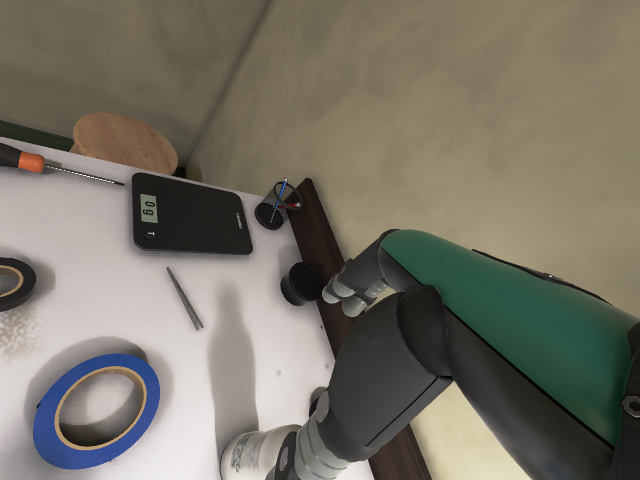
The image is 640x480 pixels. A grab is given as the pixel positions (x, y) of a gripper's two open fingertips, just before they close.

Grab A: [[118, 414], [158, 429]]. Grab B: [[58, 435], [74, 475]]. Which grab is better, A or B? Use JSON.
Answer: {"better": "A", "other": "finger_hits_object"}

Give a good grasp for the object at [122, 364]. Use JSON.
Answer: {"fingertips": [[58, 369], [86, 393]]}

